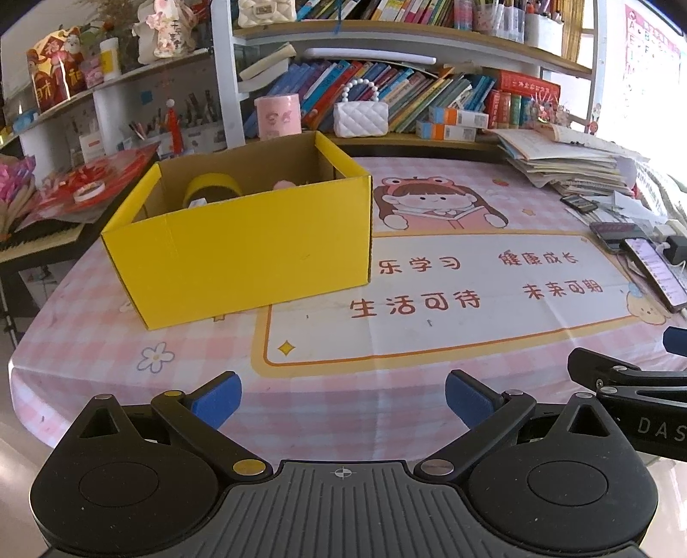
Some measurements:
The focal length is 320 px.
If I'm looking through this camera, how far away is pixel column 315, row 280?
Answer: 30.6 centimeters
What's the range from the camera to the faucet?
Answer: not in the image
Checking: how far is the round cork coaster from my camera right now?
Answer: can't see any round cork coaster
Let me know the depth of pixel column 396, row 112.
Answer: 68.5 centimeters
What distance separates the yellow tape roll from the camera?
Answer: 36.6 centimeters
